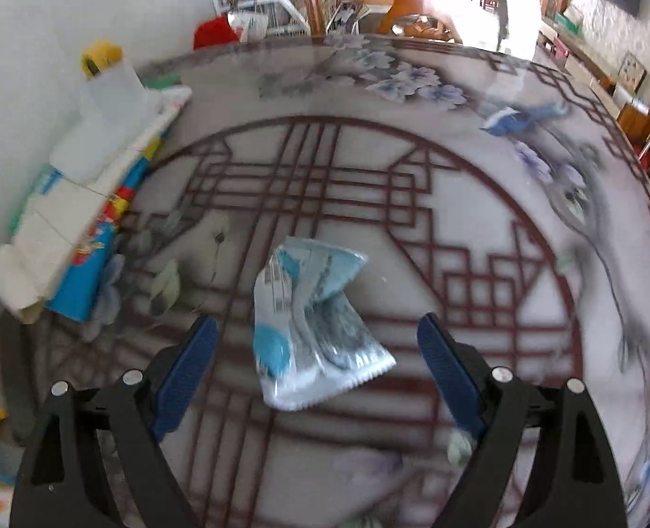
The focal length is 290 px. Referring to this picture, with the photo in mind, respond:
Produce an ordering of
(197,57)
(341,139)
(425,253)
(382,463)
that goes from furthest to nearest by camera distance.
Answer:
(197,57), (341,139), (425,253), (382,463)

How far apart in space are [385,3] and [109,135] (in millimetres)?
1648

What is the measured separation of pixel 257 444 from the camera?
0.14 m

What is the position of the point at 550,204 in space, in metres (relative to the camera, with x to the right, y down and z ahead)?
(0.188, -0.044, 0.182)

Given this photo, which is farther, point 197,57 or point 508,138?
point 197,57

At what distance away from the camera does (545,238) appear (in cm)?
17.0

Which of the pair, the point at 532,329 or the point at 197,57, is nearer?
the point at 532,329

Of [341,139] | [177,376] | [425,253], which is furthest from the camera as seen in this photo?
[341,139]

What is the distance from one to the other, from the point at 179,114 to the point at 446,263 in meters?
0.33

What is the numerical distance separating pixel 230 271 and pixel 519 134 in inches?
11.45

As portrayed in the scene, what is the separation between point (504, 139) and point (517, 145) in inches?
0.57

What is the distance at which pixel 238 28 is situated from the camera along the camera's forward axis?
1.907ft

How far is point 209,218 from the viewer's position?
0.21 m

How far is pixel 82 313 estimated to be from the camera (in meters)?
0.17

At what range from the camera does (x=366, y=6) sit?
1036mm

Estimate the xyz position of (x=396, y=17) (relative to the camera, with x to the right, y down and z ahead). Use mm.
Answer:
(122, -401, 334)

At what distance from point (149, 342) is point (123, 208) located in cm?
12.9

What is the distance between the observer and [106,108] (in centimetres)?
20.5

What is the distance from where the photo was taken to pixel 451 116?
0.765ft

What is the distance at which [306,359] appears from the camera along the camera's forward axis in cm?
13.1

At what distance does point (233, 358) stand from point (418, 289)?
0.12 metres

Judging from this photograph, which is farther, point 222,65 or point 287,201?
point 222,65

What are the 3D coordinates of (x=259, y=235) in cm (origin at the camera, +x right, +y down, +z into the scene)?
(-4.5, -2.0, 19.5)
